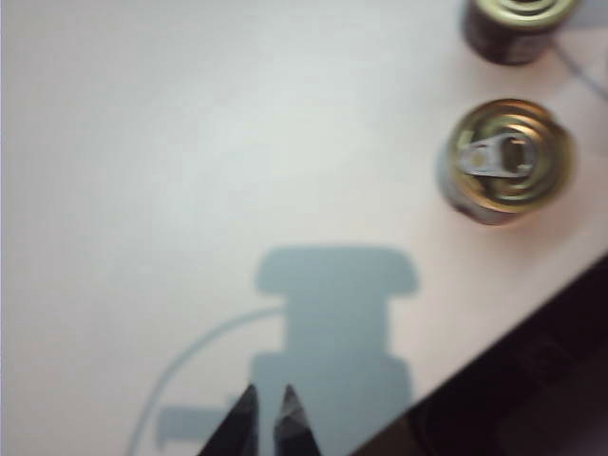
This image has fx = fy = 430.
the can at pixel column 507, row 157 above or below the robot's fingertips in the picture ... above
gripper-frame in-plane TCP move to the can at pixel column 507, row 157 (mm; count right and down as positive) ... 97, -13
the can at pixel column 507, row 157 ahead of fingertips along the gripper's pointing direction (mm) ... 124
